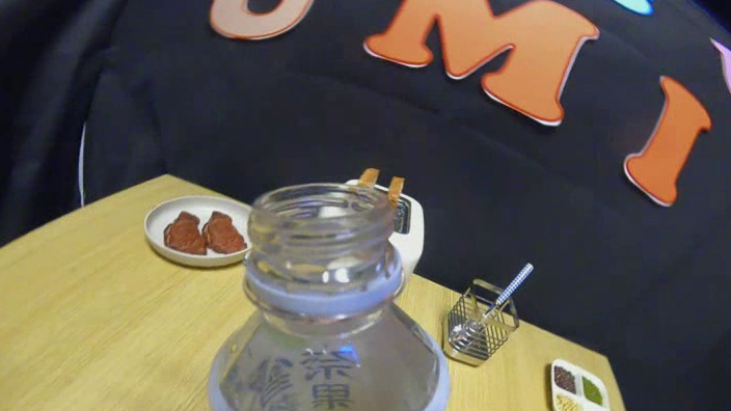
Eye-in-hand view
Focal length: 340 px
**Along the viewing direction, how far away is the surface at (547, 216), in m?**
~0.530m

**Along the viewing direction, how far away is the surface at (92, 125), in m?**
~0.729m

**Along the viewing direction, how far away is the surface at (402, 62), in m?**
~0.525m

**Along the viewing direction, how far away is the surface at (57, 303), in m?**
~0.267m

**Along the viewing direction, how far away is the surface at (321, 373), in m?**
~0.067m

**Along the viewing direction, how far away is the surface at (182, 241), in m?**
~0.451m

